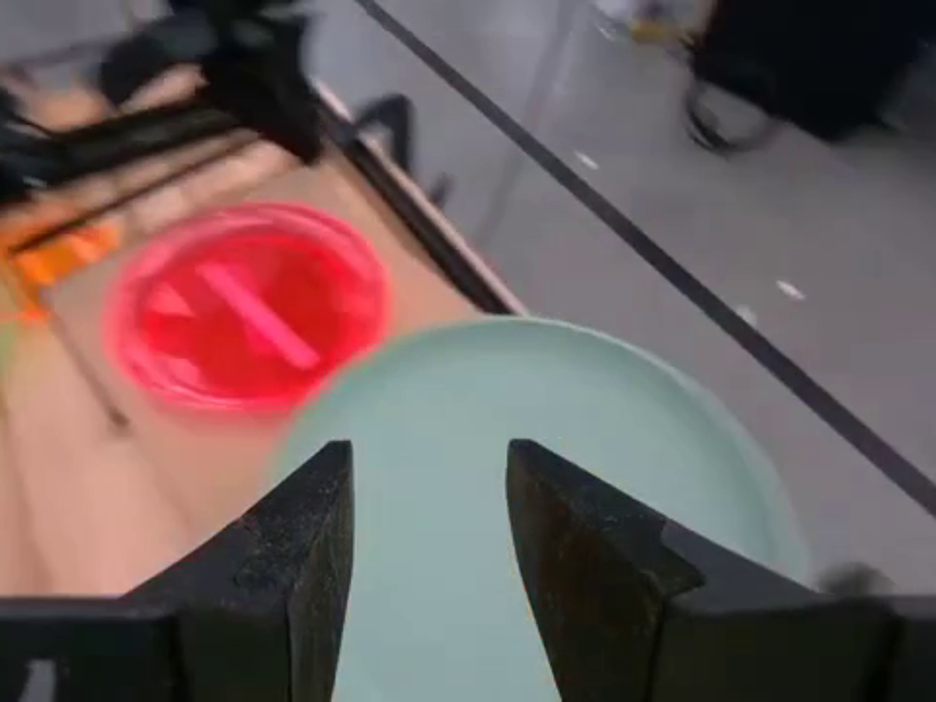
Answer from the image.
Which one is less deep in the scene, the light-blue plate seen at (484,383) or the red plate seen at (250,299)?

the light-blue plate

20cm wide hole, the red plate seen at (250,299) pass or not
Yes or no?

yes

